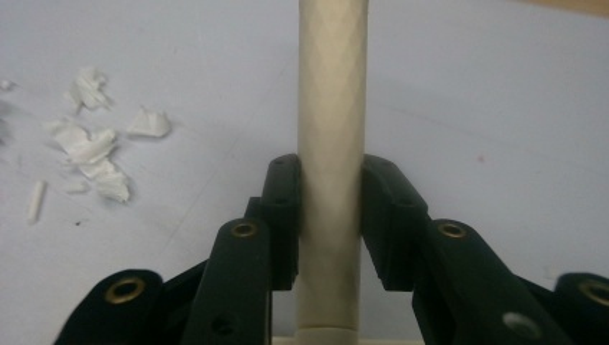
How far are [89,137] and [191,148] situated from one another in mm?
65

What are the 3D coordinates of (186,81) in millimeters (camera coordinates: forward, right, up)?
(212, -80, 62)

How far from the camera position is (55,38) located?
23.5 cm

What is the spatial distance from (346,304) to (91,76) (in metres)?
0.227

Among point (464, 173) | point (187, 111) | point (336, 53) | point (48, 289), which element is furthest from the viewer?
point (187, 111)

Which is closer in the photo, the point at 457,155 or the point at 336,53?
the point at 336,53

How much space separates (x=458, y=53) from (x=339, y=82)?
0.179 meters

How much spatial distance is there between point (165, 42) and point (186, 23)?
0.025 meters

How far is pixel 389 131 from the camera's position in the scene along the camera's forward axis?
0.627 feet

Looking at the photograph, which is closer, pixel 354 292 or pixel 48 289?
pixel 354 292

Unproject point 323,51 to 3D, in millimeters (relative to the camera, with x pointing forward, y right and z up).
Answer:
(90, 6, 35)

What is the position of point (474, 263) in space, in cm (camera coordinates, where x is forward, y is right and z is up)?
(6.1, 3.4, -1.8)

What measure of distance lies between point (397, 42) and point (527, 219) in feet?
0.485

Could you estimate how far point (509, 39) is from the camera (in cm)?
23.3

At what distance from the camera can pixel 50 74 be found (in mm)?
216

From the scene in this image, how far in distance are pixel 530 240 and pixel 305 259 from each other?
0.130m

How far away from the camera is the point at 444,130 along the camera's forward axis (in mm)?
191

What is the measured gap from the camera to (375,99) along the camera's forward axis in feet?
0.669

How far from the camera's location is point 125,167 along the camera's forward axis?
179 millimetres

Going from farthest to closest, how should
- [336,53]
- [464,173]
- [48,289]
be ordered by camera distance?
1. [464,173]
2. [48,289]
3. [336,53]

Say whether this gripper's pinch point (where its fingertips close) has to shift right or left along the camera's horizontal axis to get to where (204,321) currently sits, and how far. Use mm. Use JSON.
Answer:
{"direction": "left", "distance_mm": 25}

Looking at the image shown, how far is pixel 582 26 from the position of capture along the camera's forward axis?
239 mm

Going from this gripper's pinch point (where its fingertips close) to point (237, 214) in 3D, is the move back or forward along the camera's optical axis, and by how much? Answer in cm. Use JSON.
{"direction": "forward", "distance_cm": 5.2}

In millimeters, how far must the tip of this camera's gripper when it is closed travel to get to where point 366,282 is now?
61

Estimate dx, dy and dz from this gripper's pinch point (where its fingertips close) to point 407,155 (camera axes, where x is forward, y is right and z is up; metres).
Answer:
(0.070, 0.051, 0.016)

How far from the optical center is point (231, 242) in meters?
0.068

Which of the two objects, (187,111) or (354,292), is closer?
(354,292)
